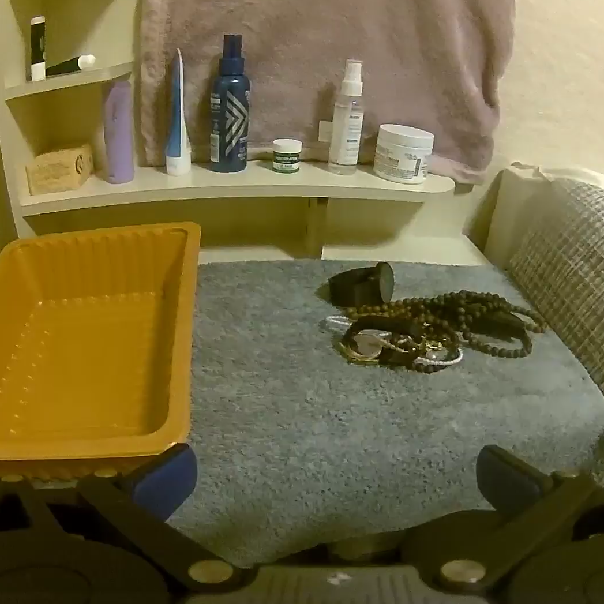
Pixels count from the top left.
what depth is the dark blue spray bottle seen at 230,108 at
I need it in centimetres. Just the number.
37.8
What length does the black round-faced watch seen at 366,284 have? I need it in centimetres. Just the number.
7.0
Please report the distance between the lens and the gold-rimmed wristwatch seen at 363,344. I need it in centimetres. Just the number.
37.5
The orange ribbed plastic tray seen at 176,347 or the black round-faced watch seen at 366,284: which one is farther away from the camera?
black round-faced watch
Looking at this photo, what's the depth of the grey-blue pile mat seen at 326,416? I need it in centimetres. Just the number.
31.3
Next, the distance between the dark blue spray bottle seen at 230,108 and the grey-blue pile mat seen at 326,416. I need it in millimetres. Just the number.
316
